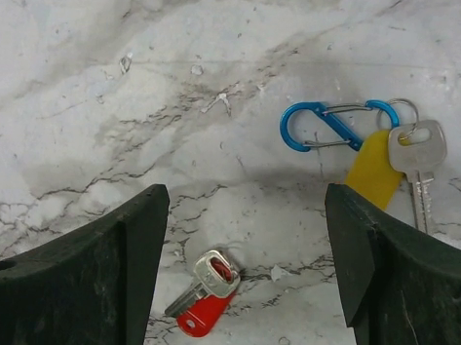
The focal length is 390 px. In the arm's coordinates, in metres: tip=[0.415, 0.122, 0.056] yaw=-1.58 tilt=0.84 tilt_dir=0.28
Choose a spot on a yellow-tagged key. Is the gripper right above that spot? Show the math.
Yellow-tagged key: pixel (371, 176)
Going straight down, the gripper lands at: (273, 174)
Gap right in the image ≈ 0.046 m
Gap up in the image ≈ 0.001 m
Image right, in the arm's axes = (cos(yaw), sin(yaw)) = (cos(-1.58), sin(-1.58)) = (-0.009, -1.000)
Image up, in the arm's axes = (-sin(yaw), cos(yaw)) = (1.000, -0.009)
Move = gap right * image right + gap up * image up = 0.046 * (-0.009, -1.000) + 0.001 * (1.000, -0.009) = (0.001, -0.046) m
Target = tip + move = (0.415, 0.122) + (0.001, -0.046) = (0.416, 0.076) m
Length of the move = sqrt(0.001^2 + (-0.046)^2) = 0.046 m
Lined up (within 0.02 m)? 0.046 >= 0.02, so no
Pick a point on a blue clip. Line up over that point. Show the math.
Blue clip: pixel (326, 112)
Going straight down, the gripper lands at: (273, 174)
Gap right in the image ≈ 0.025 m
Gap up in the image ≈ 0.030 m
Image right, in the arm's axes = (cos(yaw), sin(yaw)) = (cos(-1.58), sin(-1.58)) = (-0.009, -1.000)
Image up, in the arm's axes = (-sin(yaw), cos(yaw)) = (1.000, -0.009)
Move = gap right * image right + gap up * image up = 0.025 * (-0.009, -1.000) + 0.030 * (1.000, -0.009) = (0.030, -0.025) m
Target = tip + move = (0.415, 0.122) + (0.030, -0.025) = (0.445, 0.097) m
Length of the move = sqrt(0.030^2 + (-0.025)^2) = 0.039 m
Lined up to begin with (within 0.02 m)? 0.039 >= 0.02, so no
